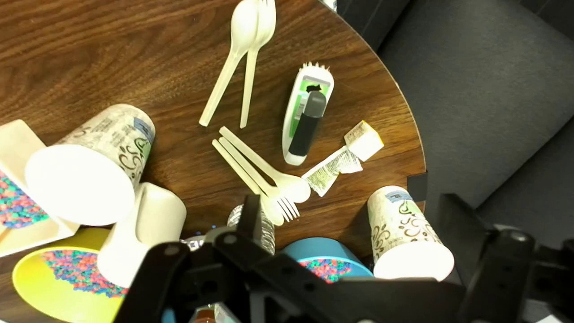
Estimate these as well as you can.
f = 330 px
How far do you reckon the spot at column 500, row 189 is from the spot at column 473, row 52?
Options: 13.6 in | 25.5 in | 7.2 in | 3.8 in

25.5 in

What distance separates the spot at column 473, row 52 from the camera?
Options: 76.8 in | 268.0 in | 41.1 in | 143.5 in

41.1 in

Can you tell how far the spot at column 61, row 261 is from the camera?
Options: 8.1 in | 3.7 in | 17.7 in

17.7 in

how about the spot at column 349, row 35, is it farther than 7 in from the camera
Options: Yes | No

Yes

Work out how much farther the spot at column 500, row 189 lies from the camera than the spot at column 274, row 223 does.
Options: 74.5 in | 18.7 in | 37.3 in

37.3 in

